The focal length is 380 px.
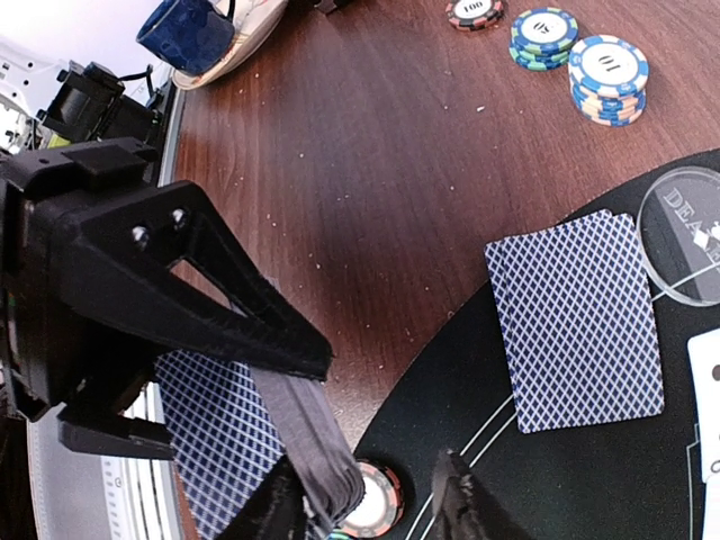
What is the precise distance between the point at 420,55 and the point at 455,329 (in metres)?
0.181

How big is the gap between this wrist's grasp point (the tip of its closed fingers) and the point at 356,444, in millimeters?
95

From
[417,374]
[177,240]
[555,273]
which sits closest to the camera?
[177,240]

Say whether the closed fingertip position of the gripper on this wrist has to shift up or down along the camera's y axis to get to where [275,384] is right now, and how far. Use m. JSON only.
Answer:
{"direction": "up", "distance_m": 0.024}

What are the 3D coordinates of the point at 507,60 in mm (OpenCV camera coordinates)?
(85, -124, 195)

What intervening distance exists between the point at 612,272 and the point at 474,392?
7.9cm

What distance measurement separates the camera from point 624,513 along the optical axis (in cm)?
10.8

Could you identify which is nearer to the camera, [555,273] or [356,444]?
[555,273]

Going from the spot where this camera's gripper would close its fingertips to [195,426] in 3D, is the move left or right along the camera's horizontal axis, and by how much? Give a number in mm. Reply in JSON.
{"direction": "left", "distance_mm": 55}

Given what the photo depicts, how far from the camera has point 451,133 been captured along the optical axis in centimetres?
20.1

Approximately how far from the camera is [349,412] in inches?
7.37

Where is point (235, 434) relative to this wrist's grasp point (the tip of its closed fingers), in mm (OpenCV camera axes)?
(-40, -5, 9)

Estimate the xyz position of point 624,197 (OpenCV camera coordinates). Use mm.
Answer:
(116, -31, 142)

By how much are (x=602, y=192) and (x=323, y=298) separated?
6.16 inches

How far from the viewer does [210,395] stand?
0.111 metres

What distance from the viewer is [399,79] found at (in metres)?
0.232

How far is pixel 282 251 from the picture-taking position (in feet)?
0.788

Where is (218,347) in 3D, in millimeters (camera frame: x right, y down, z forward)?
(-37, 20, 90)

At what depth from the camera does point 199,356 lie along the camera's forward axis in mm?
122

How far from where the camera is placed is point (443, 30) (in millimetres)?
226

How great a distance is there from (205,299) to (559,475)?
0.486 ft

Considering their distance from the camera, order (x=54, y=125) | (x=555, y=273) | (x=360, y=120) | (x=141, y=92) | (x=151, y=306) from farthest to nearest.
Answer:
(x=141, y=92)
(x=54, y=125)
(x=360, y=120)
(x=555, y=273)
(x=151, y=306)

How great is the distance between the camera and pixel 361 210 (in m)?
0.217

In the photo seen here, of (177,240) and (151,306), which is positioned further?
(177,240)

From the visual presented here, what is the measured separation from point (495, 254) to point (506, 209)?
0.027 metres

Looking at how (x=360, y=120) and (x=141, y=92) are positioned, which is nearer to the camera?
(x=360, y=120)

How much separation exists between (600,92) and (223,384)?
195 millimetres
